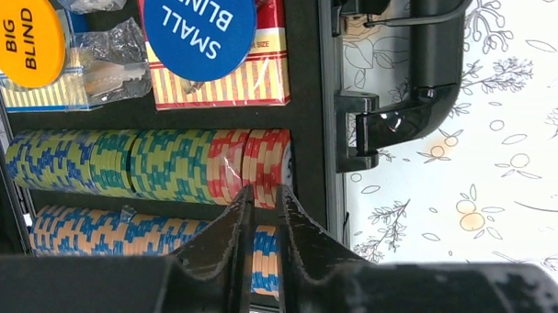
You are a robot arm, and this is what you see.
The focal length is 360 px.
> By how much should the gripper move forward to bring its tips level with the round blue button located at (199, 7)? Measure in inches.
1.9 in
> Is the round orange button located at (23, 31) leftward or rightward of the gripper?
left
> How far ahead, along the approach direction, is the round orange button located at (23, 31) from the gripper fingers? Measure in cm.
7.1 cm
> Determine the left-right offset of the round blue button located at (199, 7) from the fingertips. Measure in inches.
left: 1.0 in
